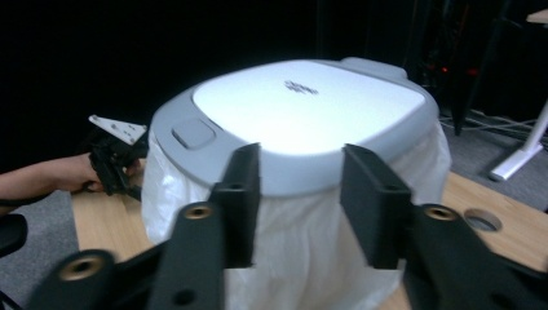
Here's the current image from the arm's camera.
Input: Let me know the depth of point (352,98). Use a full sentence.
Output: Point (352,98) appears at a camera distance of 21.2 cm.
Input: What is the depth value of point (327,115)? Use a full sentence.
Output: From the viewpoint of this photo, point (327,115) is 19.2 cm away.
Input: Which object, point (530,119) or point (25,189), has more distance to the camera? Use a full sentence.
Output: Comparing point (530,119) with point (25,189), the object at greater depth is point (530,119).
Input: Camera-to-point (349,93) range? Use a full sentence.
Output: The distance between the lens and point (349,93) is 22.2 cm.
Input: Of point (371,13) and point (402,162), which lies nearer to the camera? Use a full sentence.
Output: Of point (402,162) and point (371,13), the one nearer the lens is point (402,162).
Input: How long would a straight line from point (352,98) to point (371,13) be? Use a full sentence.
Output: The estimated distance from point (371,13) to point (352,98) is 144.2 cm.
